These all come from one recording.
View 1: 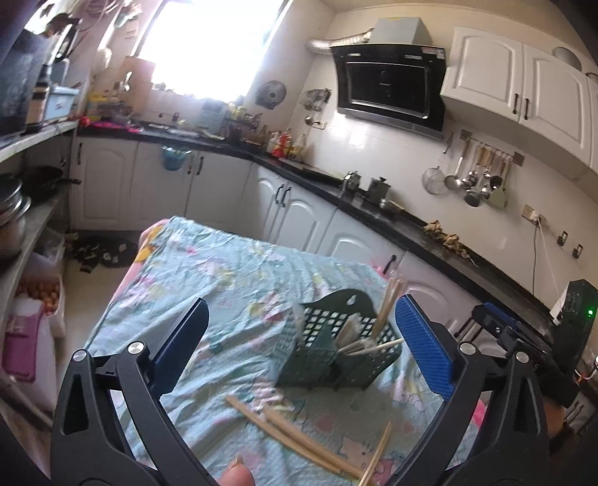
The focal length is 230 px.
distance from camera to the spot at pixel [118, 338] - 24 cm
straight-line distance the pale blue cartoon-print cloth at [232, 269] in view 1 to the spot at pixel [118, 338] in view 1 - 32 cm
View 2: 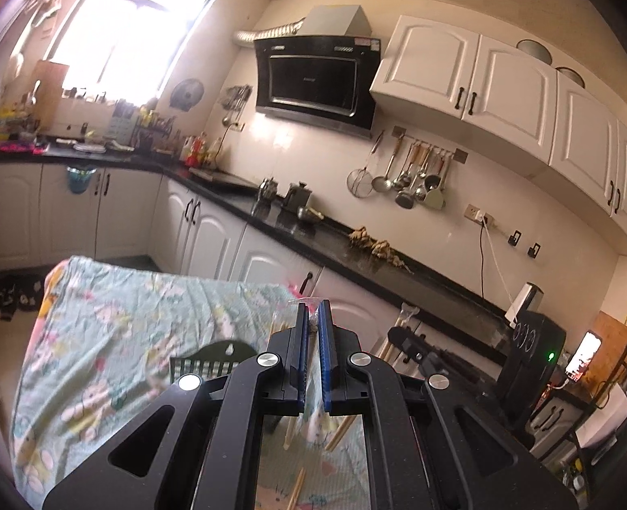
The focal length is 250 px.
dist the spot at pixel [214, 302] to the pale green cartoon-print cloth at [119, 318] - 27 cm
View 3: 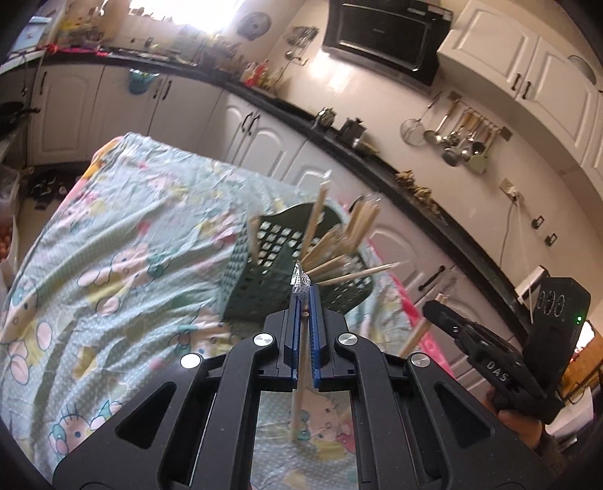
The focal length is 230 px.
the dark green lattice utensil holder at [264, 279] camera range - 24 cm
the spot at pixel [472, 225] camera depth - 104 cm
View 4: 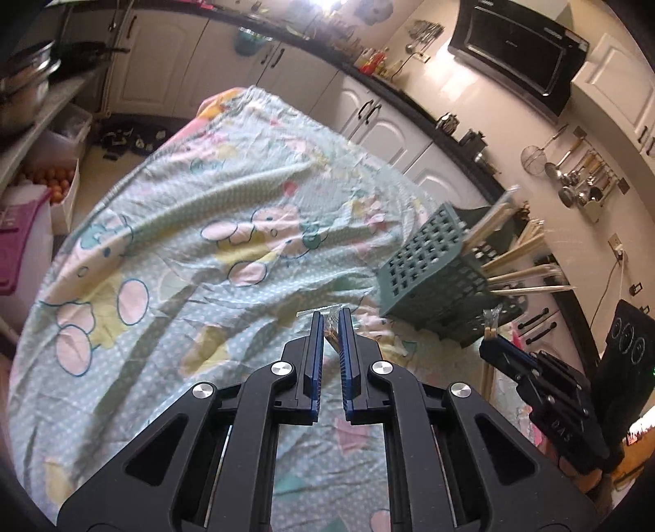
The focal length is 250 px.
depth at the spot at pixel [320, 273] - 25 cm
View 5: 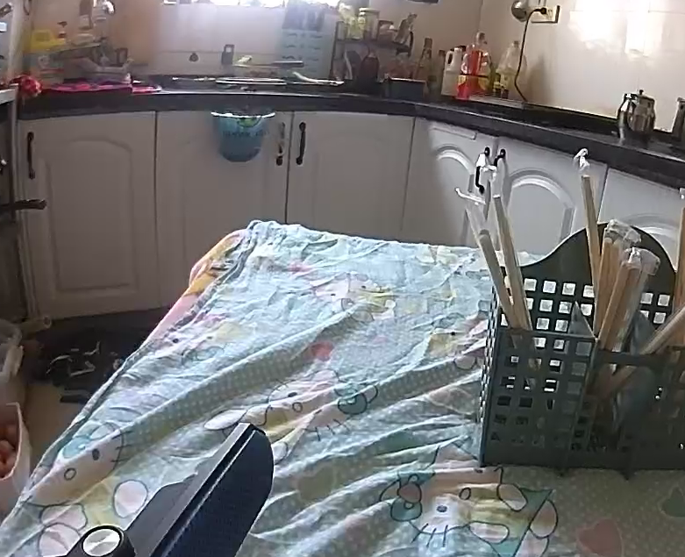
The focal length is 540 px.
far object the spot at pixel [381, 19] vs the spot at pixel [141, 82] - the spot at pixel [381, 19]
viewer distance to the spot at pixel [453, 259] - 74 cm
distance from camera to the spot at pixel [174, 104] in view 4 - 97 cm
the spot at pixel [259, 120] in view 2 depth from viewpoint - 166 cm
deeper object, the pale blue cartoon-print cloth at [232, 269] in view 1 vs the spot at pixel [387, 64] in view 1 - the spot at pixel [387, 64] in view 1
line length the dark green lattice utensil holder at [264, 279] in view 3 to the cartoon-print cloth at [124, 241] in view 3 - 22 cm
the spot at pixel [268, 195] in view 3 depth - 60 cm
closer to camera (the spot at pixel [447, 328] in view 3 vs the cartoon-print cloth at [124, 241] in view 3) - the spot at pixel [447, 328] in view 3
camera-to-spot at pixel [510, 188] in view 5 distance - 133 cm
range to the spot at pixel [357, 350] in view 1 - 29 cm
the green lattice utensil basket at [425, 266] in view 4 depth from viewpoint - 24 cm
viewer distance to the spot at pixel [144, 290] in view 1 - 36 cm
